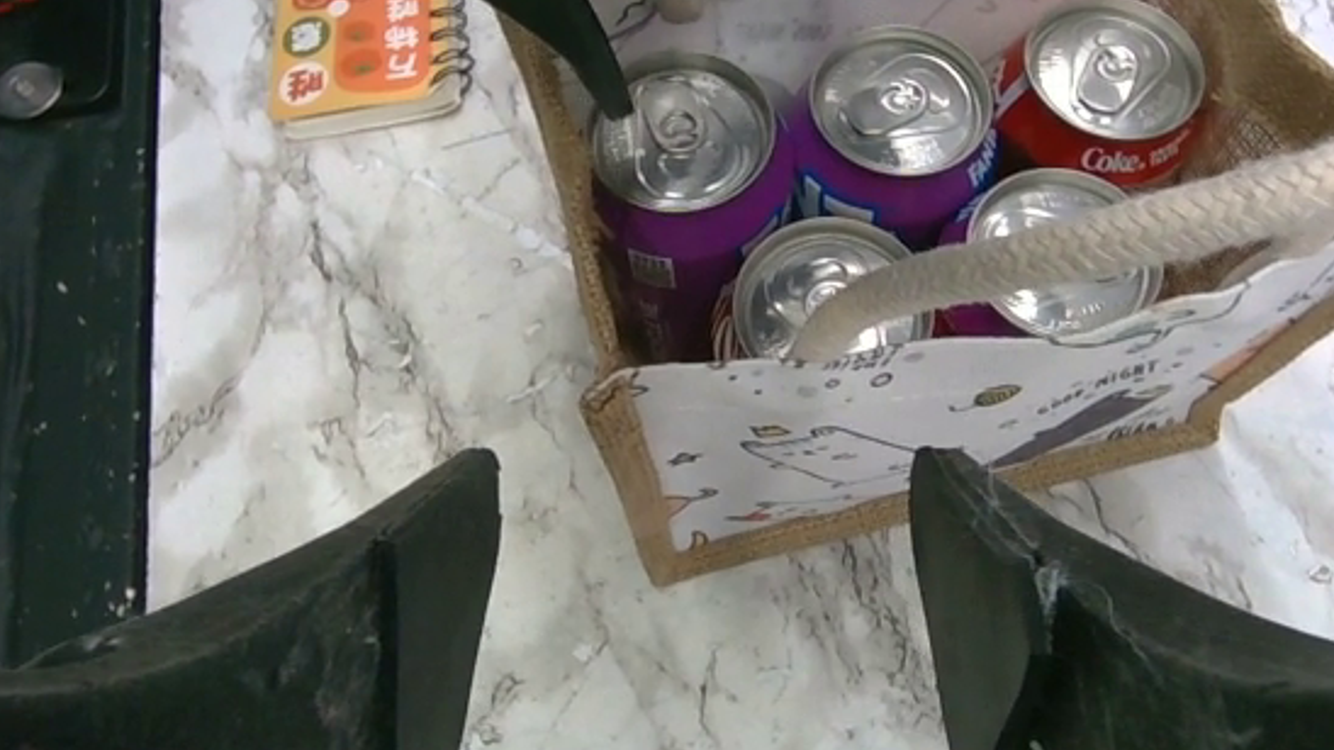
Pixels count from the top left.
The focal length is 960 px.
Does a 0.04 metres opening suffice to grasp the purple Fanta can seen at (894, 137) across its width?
nope
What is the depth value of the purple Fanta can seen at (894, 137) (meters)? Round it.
0.28
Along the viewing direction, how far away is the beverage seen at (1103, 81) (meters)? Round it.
0.28
